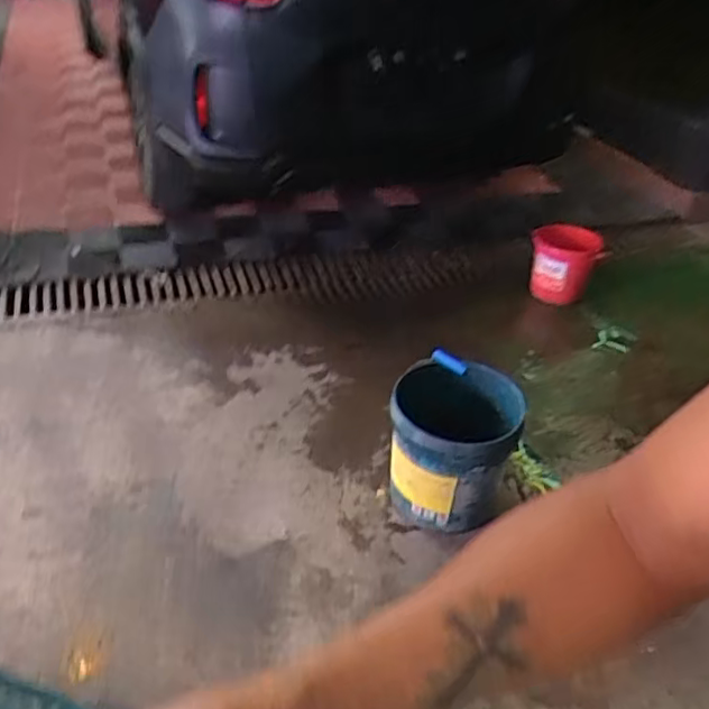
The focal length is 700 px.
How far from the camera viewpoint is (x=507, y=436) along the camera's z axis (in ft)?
5.140

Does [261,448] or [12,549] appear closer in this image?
[12,549]

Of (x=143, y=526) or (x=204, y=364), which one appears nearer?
(x=143, y=526)

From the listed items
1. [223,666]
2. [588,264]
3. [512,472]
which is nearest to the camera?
[223,666]

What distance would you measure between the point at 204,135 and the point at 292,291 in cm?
68.8

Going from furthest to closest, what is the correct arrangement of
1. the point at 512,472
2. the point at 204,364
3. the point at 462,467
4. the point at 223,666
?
the point at 204,364, the point at 512,472, the point at 462,467, the point at 223,666

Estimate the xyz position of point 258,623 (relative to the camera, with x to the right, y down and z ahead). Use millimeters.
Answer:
(-202, 566, 1481)

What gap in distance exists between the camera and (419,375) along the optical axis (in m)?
1.741

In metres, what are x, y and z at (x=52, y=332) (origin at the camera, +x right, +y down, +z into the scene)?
(-1.086, -0.079, 2.525)

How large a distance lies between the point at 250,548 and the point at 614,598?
137.1cm

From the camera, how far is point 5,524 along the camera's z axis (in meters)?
1.737

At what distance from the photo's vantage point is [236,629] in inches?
57.57

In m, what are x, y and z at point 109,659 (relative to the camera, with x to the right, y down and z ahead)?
(-0.475, 0.590, 1.363)

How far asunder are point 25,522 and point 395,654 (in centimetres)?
156.8

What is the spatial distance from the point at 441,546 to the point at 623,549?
4.361 ft

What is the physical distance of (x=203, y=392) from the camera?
6.842 feet

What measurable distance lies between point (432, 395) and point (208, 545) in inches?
25.78

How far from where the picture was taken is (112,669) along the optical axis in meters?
1.358

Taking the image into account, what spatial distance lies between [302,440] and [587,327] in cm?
135.8

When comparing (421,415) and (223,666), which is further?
(421,415)

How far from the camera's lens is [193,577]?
5.426 feet

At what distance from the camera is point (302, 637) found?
4.888 feet

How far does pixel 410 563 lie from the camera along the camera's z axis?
164.4 cm
